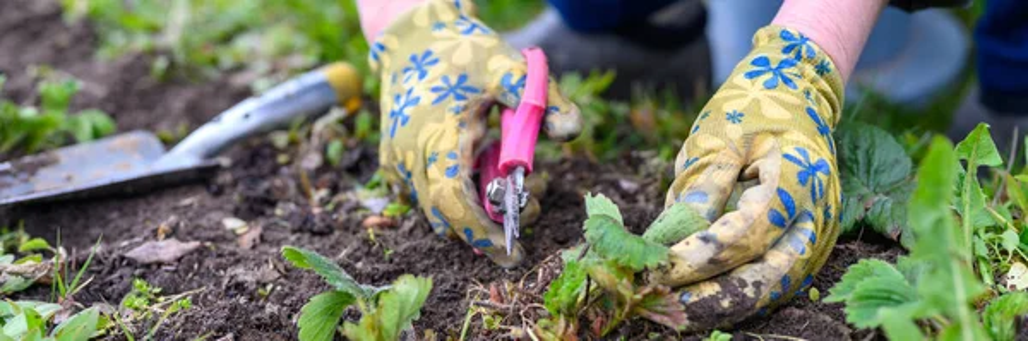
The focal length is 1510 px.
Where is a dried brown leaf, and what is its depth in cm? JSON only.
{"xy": [161, 251], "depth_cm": 106.4}
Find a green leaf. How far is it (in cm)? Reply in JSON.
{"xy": [874, 180], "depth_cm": 101.7}
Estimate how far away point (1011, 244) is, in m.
0.94
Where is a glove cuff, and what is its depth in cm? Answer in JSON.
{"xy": [804, 67], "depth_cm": 97.0}
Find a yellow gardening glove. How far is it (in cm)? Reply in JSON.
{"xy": [783, 194], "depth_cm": 89.1}
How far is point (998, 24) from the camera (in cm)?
129.0
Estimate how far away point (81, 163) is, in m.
1.22
